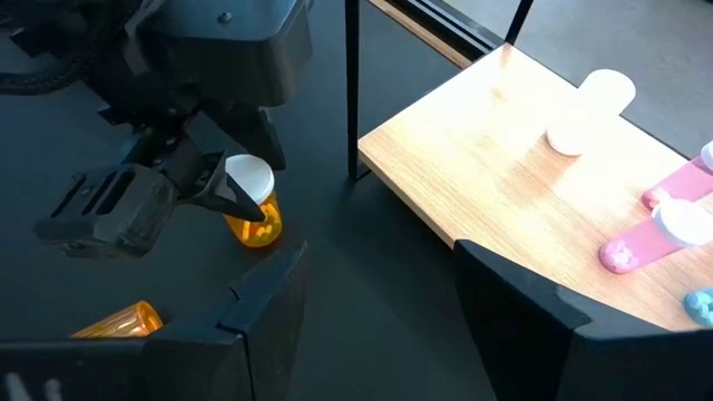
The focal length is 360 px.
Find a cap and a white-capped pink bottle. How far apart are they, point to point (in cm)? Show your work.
Cap: pixel (684, 222), depth ~ 19.3 cm
White-capped pink bottle: pixel (686, 185), depth ~ 23.9 cm
Gap across the image ~ 4.9 cm
Depth gap = 23.9 - 19.3 = 4.6 cm
Total distance = sqrt(gap across the image**2 + depth gap**2) = sqrt(4.9**2 + 4.6**2) = 6.7 cm
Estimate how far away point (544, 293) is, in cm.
7.0
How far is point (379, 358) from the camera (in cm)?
25.8
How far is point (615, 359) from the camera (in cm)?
4.9
